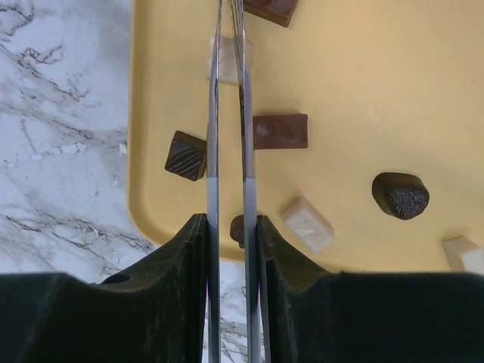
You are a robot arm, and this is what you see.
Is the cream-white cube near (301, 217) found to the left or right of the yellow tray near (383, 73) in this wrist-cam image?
left

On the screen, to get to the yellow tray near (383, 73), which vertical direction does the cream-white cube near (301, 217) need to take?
up

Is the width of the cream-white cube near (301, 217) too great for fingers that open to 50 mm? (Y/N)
N

